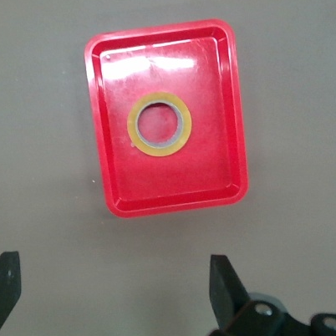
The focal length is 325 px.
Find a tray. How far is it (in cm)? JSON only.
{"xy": [221, 176], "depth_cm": 62.2}
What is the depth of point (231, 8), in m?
0.586
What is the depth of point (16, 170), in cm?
61.7
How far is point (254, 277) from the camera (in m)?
0.646
